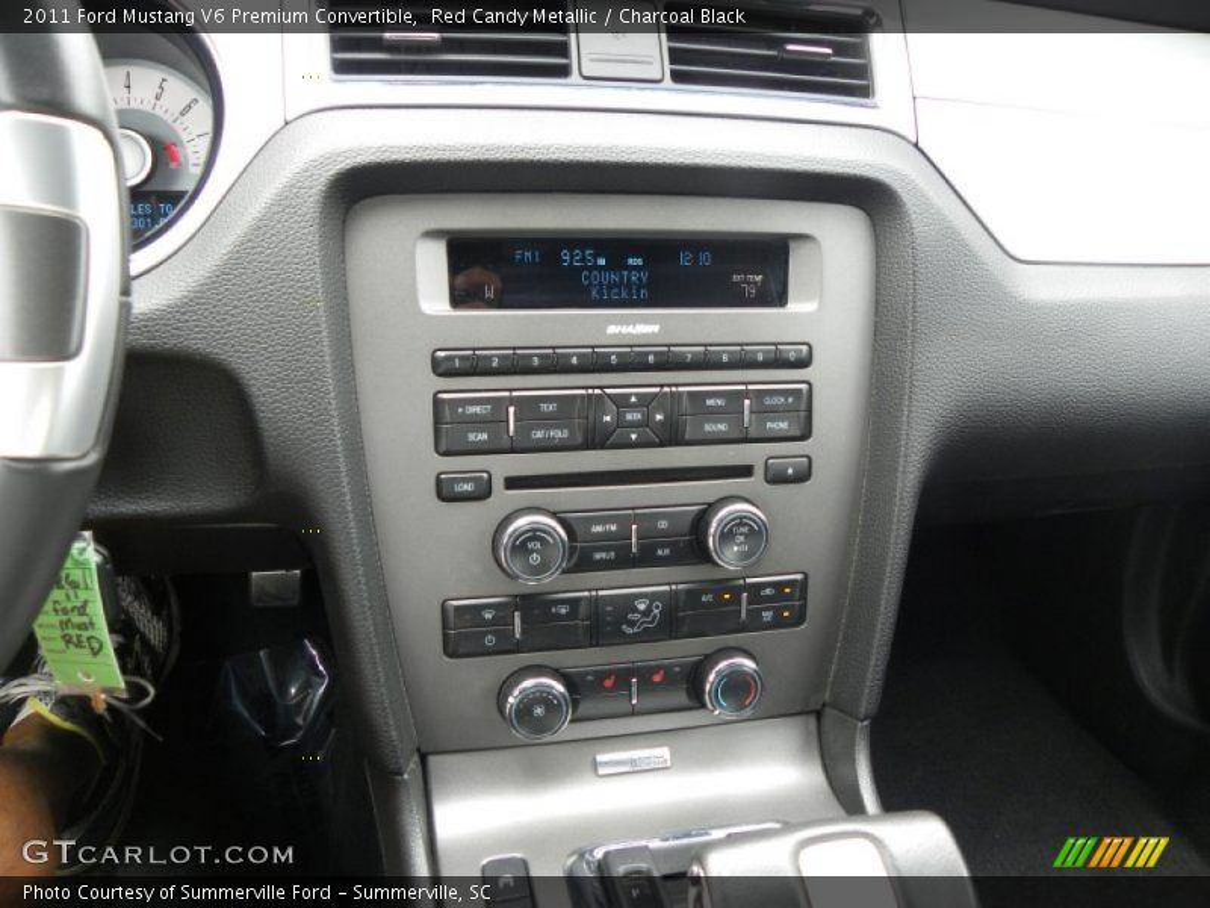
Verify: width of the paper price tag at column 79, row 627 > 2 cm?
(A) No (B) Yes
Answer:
(B) Yes
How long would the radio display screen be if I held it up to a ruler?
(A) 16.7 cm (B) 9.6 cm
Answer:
(A) 16.7 cm
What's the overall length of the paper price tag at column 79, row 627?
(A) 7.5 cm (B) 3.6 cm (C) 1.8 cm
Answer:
(A) 7.5 cm
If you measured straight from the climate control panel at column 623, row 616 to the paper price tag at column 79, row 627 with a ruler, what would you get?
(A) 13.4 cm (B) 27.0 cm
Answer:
(B) 27.0 cm
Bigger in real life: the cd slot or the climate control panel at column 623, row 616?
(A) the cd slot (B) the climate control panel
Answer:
(B) the climate control panel
